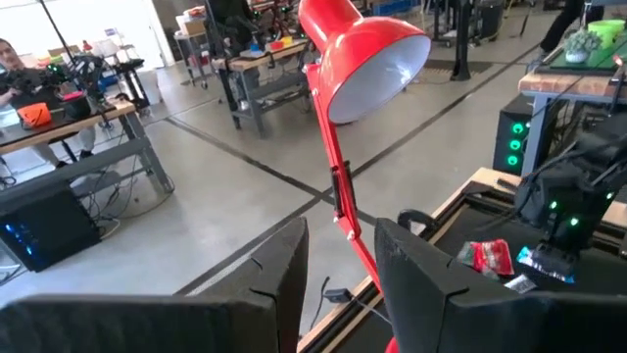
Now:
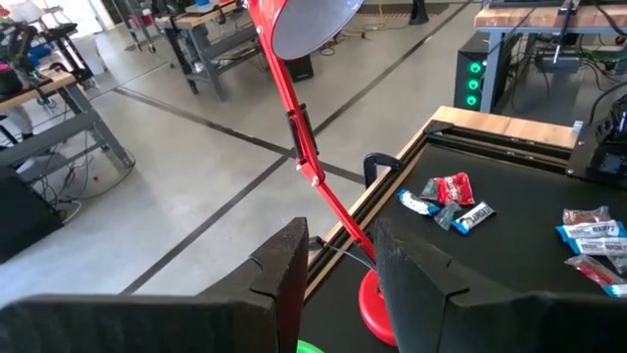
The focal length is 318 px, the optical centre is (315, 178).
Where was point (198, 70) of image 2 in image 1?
[243, 107]
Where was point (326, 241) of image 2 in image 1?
[354, 295]
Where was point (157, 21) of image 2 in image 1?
[213, 62]
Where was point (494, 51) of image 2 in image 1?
[538, 114]
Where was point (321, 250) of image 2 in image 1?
[349, 304]
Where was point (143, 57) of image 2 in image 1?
[195, 91]
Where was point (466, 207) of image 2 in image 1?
[505, 277]
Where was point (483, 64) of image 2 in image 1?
[526, 125]
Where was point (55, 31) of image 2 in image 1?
[125, 65]
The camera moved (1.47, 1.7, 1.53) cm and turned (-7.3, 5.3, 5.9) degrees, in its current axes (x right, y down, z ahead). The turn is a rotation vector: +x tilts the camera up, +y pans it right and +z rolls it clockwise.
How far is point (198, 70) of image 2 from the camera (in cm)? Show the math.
Same point in image 1: (243, 107)
Lens distortion: small
With the camera's turn undone = (243, 107) rotated by (7.3, -5.3, -5.9) degrees = (198, 70)
Parallax in x = 198 - 198 = 0 px, too small to triangulate
Depth ≈ 372.3 cm
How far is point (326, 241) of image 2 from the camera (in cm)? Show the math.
Same point in image 1: (354, 295)
Lens distortion: small
With the camera's turn undone = (354, 295) rotated by (7.3, -5.3, -5.9) degrees = (333, 247)
Parallax in x = 333 - 326 = 7 px, too small to triangulate
Depth ≈ 63.9 cm
